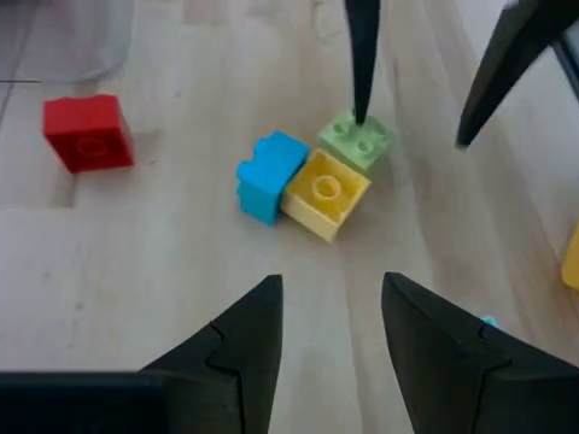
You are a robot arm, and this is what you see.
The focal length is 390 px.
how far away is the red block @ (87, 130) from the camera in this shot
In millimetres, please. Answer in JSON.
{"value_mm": 177}
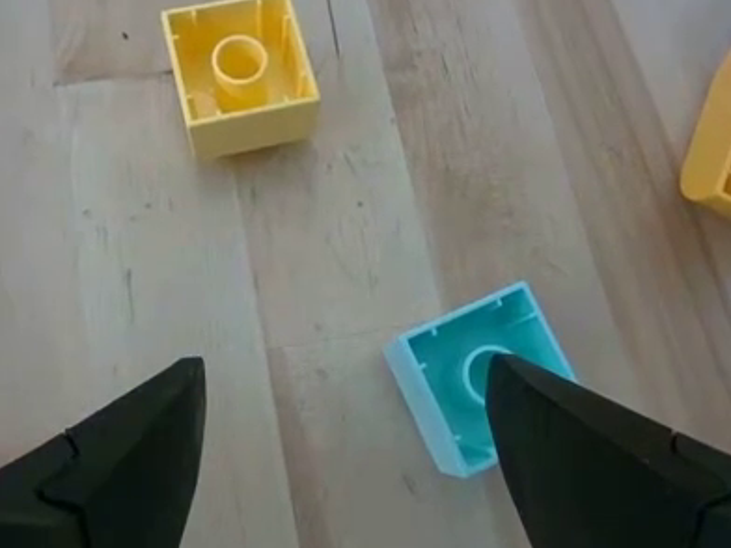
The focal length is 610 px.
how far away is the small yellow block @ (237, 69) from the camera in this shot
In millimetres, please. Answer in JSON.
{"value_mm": 144}
